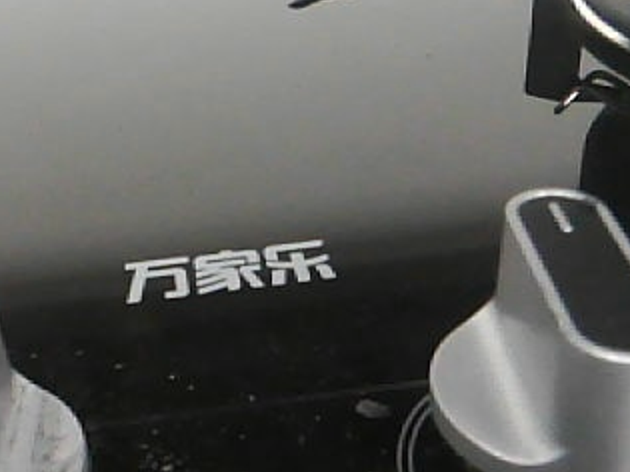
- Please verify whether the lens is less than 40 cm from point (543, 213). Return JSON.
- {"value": true}
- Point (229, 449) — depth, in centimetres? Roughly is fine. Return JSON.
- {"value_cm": 18}
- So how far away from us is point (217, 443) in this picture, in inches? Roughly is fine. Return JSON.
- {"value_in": 7}
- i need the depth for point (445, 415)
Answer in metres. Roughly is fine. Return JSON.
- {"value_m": 0.16}
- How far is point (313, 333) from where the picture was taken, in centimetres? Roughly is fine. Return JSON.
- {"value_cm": 21}
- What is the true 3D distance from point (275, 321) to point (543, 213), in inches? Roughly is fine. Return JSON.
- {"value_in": 3}
